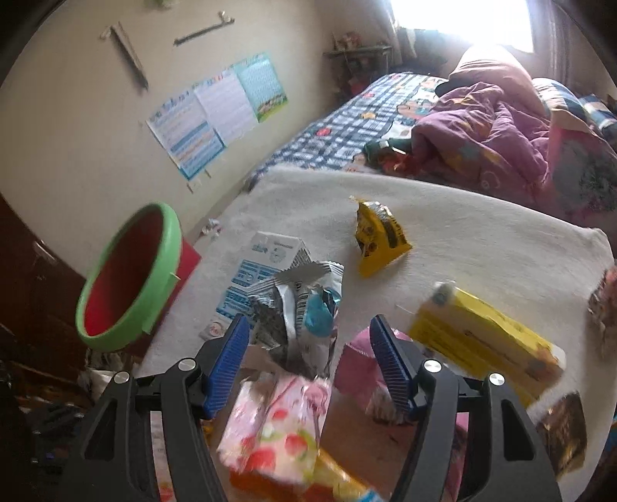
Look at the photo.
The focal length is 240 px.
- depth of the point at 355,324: 18 cm
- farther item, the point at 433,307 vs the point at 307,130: the point at 307,130
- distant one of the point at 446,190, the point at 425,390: the point at 446,190
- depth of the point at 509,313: 14 cm
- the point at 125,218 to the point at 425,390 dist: 167 cm
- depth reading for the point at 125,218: 117 cm
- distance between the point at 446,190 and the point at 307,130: 106 cm
